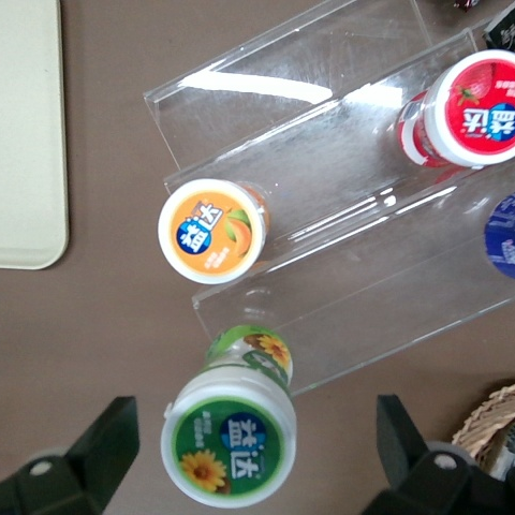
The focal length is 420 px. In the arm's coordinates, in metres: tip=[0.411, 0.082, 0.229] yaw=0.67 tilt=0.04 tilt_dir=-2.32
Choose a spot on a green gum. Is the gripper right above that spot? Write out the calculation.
Green gum: at (231, 442)
Spot straight below the gripper: (263, 387)
Error right in the image ≈ -0.013 m
Error up in the image ≈ -0.020 m
Image right, in the arm's axes = (cos(yaw), sin(yaw)) = (cos(0.67), sin(0.67)) = (0.784, 0.621)
Image up, in the arm's axes = (-sin(yaw), cos(yaw)) = (-0.621, 0.784)
Move = error right × image right + error up × image up = -0.013 × (0.784, 0.621) + (-0.020) × (-0.621, 0.784) = (0.002, -0.024) m
New position = tip + move = (0.411, 0.082) + (0.002, -0.024) = (0.413, 0.058) m
Distance to move = √(0.002² + (-0.024)²) = 0.024 m
Lined up (within 0.02 m)? 0.024 ≥ 0.02, so no
